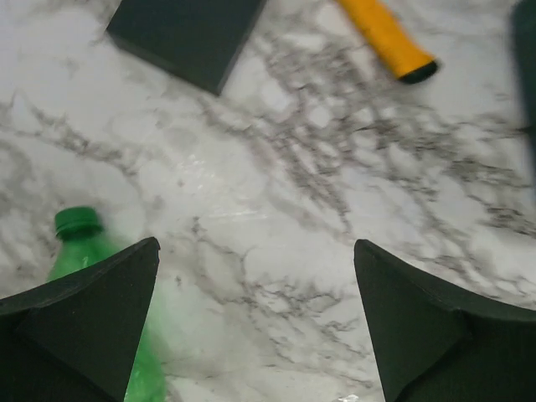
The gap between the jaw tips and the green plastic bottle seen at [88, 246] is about 16 cm.
